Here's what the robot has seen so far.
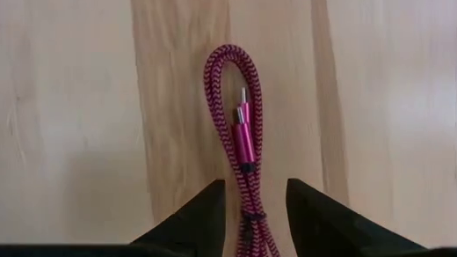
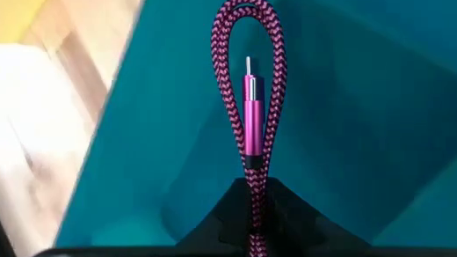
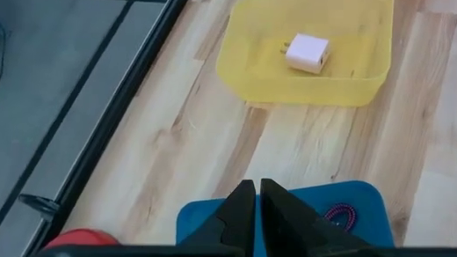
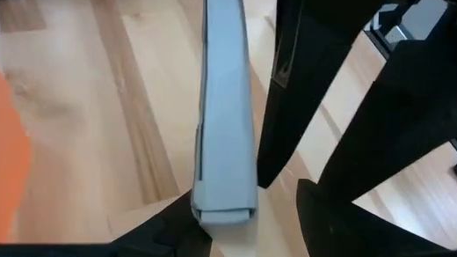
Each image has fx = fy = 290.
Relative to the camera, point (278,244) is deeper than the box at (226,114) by 10.2 centimetres.
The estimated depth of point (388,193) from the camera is 20.9 centimetres.
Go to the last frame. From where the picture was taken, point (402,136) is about 8.5 centimetres away.
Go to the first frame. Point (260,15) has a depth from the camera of 15.1 centimetres.
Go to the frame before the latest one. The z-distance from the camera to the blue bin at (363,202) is 23.7 centimetres.
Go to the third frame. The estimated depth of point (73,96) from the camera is 184.7 centimetres.
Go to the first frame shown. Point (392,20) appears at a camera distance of 16.9 centimetres.
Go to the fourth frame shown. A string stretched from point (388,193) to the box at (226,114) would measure 19.1 centimetres.
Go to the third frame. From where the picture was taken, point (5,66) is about 226.0 centimetres away.
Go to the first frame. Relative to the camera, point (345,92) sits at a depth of 16.1 centimetres.
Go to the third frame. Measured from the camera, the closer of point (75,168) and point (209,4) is point (75,168).
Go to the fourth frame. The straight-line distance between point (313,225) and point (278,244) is 9.5 centimetres.
